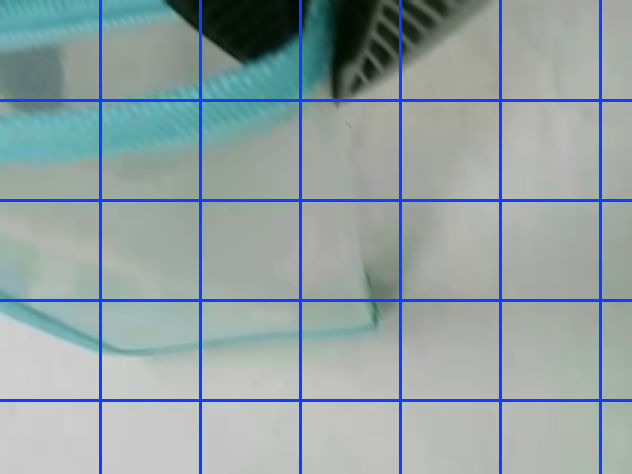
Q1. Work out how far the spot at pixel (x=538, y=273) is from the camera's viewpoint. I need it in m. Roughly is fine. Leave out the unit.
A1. 0.26

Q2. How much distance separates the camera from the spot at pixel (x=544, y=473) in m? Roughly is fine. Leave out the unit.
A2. 0.26

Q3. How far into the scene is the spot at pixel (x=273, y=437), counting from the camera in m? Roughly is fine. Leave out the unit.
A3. 0.26

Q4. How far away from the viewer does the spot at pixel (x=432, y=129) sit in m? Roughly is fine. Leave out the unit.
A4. 0.27

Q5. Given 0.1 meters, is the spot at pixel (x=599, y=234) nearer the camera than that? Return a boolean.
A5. False

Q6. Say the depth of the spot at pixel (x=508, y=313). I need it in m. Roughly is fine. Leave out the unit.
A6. 0.26

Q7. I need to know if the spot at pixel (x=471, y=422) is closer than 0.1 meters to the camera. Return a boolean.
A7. False

